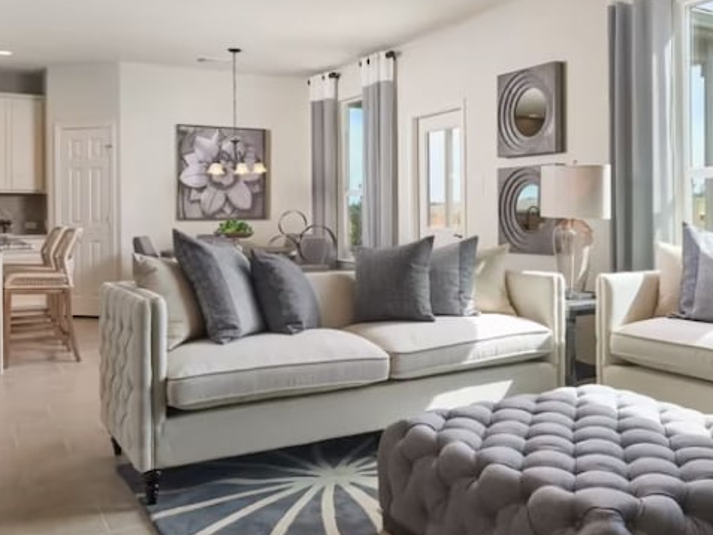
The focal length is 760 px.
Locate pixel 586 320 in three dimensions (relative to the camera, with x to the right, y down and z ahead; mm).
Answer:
(1493, 345, 4973)

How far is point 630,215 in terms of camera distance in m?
4.65

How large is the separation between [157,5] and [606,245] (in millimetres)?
3739

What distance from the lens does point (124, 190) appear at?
7.94 meters

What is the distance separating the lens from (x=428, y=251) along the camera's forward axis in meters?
3.86

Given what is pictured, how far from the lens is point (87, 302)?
7.98 m

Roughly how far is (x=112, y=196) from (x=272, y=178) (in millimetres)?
1832

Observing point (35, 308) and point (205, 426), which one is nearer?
point (205, 426)

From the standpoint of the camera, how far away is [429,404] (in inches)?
138

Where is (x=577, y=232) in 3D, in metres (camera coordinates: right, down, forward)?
(1.31, -0.21, 4.55)

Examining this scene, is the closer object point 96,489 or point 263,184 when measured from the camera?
point 96,489

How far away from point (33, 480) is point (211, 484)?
74 cm

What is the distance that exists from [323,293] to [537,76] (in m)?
2.62

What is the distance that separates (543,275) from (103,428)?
2.40 meters

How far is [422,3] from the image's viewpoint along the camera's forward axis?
5851 millimetres

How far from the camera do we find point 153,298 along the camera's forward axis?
286cm

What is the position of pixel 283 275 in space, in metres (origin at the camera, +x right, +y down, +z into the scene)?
(-0.34, 0.04, 3.47)

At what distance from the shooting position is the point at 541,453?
2.05 metres

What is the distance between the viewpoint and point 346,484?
9.85 ft

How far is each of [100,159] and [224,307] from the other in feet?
17.5

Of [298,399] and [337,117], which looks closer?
[298,399]

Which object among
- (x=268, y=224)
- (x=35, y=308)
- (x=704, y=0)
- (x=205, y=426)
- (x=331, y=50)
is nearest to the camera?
(x=205, y=426)

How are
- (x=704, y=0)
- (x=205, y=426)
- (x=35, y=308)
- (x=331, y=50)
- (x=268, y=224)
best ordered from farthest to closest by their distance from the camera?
(x=268, y=224)
(x=331, y=50)
(x=35, y=308)
(x=704, y=0)
(x=205, y=426)
